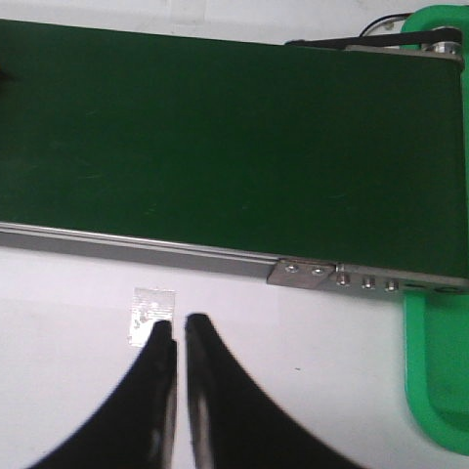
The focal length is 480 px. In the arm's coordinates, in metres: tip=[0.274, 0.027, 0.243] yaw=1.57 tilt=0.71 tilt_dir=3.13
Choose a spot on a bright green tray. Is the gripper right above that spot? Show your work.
Bright green tray: pixel (447, 327)
Going straight down, the gripper lands at: (186, 382)
Error right in the image ≈ 0.182 m
Error up in the image ≈ 0.035 m
Image right, in the arm's axes = (cos(yaw), sin(yaw)) = (cos(1.57), sin(1.57)) = (0.001, 1.000)
Image up, in the arm's axes = (-sin(yaw), cos(yaw)) = (-1.000, 0.001)
Move = error right × image right + error up × image up = 0.182 × (0.001, 1.000) + 0.035 × (-1.000, 0.001) = (-0.035, 0.182) m
New position = tip + move = (0.274, 0.027) + (-0.035, 0.182) = (0.239, 0.209) m
Distance to move = √((-0.035)² + 0.182²) = 0.185 m
Lined up (within 0.02 m)? 0.185 ≥ 0.02, so no
